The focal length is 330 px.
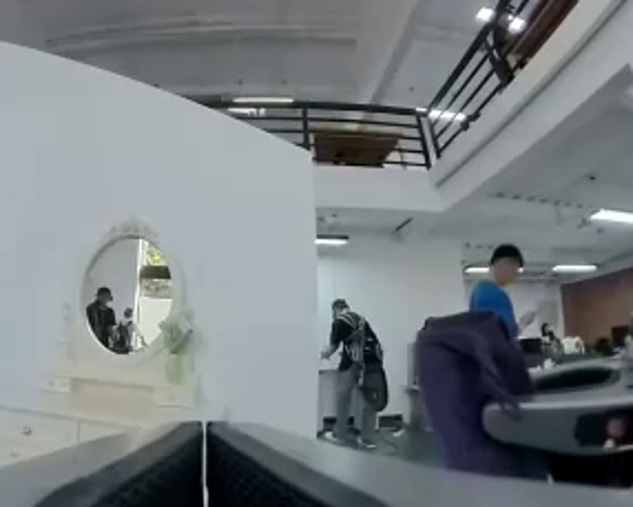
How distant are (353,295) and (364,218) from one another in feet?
3.636

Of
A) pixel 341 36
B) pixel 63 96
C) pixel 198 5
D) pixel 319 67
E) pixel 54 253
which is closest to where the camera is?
pixel 54 253

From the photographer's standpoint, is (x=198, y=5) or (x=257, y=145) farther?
(x=198, y=5)

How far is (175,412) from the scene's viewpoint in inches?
46.87

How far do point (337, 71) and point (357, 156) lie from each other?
3.347m

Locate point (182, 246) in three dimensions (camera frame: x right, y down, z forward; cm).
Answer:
(-63.6, -3.2, 151.3)

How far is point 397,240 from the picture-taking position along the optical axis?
16.135 ft

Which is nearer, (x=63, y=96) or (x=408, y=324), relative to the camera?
(x=63, y=96)

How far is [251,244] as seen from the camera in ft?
5.254

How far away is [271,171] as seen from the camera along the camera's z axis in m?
1.743

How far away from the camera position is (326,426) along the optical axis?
3.854 meters

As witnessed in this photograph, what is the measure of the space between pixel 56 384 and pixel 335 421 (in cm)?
332.5

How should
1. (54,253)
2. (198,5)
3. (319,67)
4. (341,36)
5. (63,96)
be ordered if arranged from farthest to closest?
(319,67), (341,36), (198,5), (63,96), (54,253)

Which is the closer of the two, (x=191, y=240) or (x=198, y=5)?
(x=191, y=240)

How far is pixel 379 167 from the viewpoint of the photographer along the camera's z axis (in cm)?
399.6

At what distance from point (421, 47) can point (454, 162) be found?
2.781 m

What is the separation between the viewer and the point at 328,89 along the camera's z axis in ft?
21.532

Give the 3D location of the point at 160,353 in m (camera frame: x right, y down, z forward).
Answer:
(-0.672, 0.458, 1.336)

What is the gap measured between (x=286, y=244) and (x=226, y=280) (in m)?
0.342

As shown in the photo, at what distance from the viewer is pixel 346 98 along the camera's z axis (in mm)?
6705

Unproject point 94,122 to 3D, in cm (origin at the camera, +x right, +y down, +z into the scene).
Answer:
(-126.6, -80.7, 159.1)

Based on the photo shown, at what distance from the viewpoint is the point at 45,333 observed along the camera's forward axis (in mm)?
1231

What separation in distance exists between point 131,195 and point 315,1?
17.112 ft
